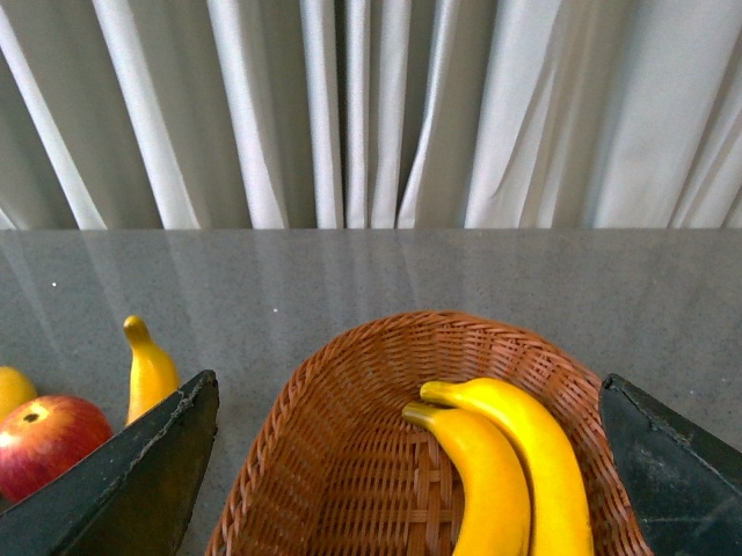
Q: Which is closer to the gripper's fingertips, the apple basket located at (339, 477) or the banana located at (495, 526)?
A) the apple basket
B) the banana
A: B
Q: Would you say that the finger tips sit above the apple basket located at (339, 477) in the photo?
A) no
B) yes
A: B
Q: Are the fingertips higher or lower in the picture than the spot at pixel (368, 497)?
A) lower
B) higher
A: B
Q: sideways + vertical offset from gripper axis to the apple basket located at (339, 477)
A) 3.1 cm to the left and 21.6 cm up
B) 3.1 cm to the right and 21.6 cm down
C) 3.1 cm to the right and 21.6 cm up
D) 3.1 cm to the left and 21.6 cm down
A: D
